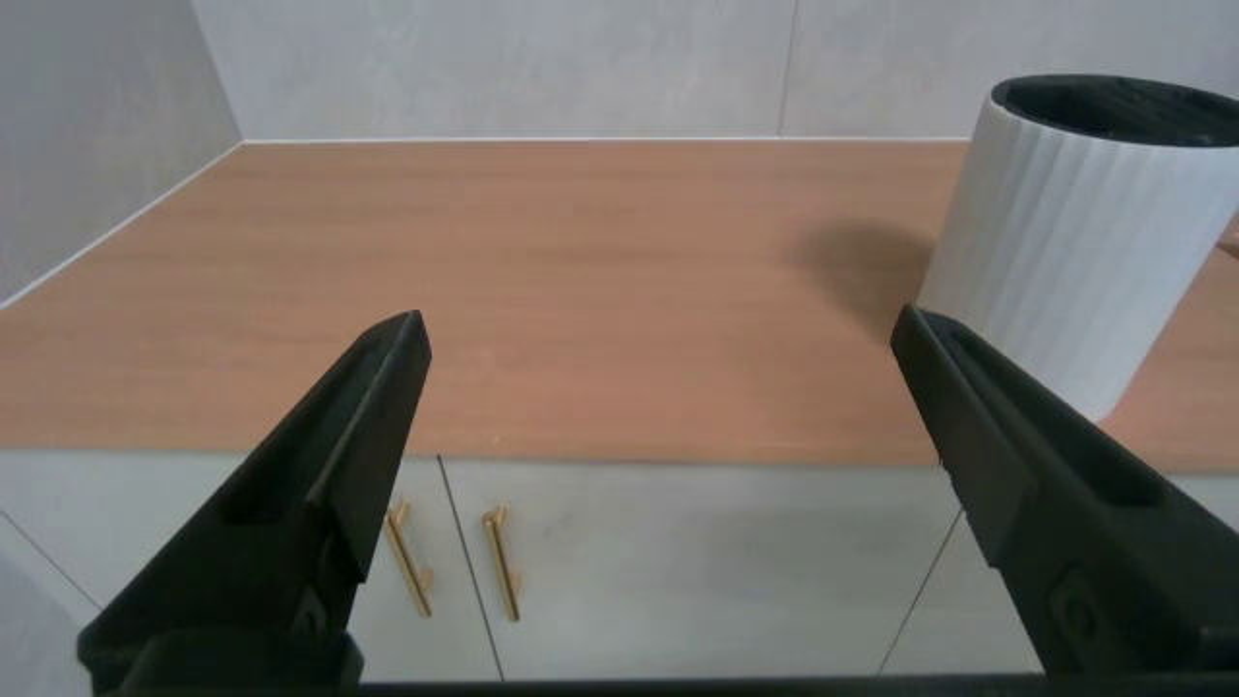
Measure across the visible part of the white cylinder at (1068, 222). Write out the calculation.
Actual size ≈ 14.5 cm
Edges: (966, 159), (1181, 293)
Apparent size = √((1181 - 966)² + (293 - 159)²) = 253 px
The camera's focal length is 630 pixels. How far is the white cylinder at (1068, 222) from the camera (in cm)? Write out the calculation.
Depth = focal length × actual size / apparent size = 630 × 14.5 / 253 = 36.1 cm
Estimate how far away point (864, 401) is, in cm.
44.2
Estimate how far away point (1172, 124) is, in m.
0.34
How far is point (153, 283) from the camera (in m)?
0.58
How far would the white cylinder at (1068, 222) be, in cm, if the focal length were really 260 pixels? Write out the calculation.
Depth = focal length × actual size / apparent size = 260 × 14.5 / 253 = 14.9 cm
